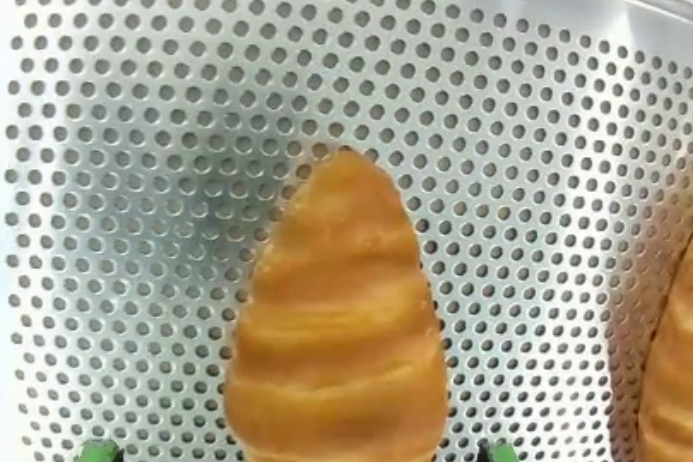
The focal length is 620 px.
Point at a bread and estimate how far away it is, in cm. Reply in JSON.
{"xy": [337, 406], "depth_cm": 16.7}
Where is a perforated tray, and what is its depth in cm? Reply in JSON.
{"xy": [144, 55], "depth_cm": 17.4}
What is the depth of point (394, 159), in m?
0.19
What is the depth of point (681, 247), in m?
0.21
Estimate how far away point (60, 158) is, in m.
0.18
